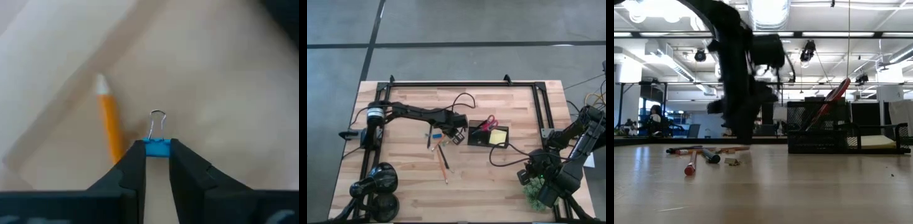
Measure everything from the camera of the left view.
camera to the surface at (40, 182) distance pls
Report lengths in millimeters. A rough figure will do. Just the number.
123
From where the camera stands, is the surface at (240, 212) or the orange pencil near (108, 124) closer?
surface at (240, 212)
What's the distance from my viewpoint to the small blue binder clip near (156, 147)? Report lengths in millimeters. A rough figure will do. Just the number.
109
